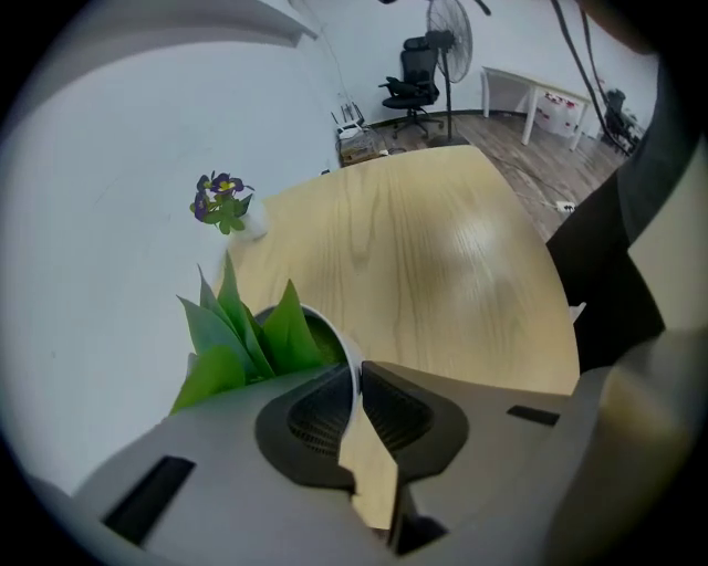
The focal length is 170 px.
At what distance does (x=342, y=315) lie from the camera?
0.695 feet

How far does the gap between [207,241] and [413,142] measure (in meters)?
1.928

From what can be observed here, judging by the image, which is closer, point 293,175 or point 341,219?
point 341,219

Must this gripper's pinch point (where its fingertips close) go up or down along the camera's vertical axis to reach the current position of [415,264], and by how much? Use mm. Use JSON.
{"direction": "up", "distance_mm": 75}

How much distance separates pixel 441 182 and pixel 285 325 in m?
0.309

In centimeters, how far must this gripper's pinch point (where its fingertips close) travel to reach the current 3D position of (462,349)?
11.7

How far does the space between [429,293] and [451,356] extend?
75 mm

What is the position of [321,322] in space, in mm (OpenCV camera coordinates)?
(-24, 29, 114)

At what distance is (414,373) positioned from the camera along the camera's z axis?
7.9 cm

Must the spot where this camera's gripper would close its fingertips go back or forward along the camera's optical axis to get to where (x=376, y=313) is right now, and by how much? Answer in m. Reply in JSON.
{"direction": "forward", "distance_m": 0.088}

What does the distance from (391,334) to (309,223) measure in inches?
9.54

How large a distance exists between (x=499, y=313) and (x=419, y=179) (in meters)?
0.247

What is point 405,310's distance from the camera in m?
0.189

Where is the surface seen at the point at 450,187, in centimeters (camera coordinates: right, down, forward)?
(15.8, -15.6, 23.2)

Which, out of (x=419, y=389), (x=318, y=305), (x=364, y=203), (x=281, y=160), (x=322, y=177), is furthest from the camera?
(x=281, y=160)

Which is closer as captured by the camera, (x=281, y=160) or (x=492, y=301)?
(x=492, y=301)

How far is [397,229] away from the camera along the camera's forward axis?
0.765ft

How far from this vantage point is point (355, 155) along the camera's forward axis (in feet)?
3.906

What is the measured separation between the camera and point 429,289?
0.188 m

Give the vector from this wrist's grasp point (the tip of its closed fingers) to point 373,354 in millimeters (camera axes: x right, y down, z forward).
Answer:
(13, 30, 71)

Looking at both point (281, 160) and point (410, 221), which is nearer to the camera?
point (410, 221)

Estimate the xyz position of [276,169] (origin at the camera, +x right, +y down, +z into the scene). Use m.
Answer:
(-0.317, -0.450, 0.558)

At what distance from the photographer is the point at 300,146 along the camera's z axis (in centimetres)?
73.6

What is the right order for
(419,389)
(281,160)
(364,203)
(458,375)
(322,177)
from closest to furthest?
(419,389) → (458,375) → (364,203) → (322,177) → (281,160)

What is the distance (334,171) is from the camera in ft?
1.138

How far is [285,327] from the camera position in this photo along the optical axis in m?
0.101

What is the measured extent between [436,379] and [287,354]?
3.57 inches
